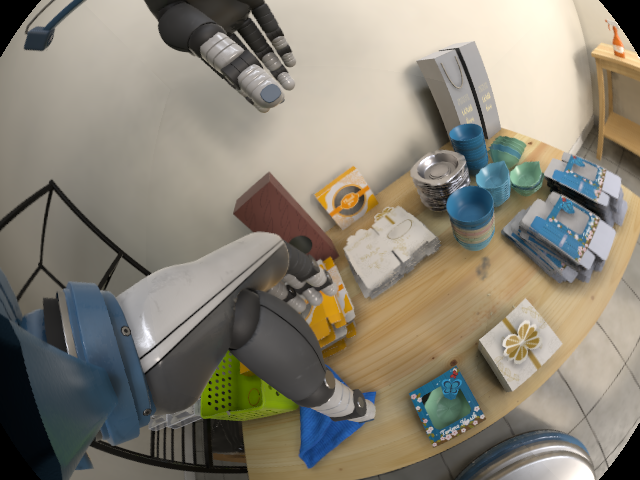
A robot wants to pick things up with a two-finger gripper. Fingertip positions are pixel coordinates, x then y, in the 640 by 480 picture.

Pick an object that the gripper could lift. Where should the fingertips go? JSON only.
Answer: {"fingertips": [[449, 230], [497, 223]]}

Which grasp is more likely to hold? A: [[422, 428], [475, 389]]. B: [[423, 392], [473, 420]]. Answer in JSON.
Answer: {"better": "A", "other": "too_narrow"}

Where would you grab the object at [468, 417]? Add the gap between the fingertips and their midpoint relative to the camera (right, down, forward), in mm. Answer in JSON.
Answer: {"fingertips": [[419, 421], [476, 389]], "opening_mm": 90, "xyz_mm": [172, 225, 204]}

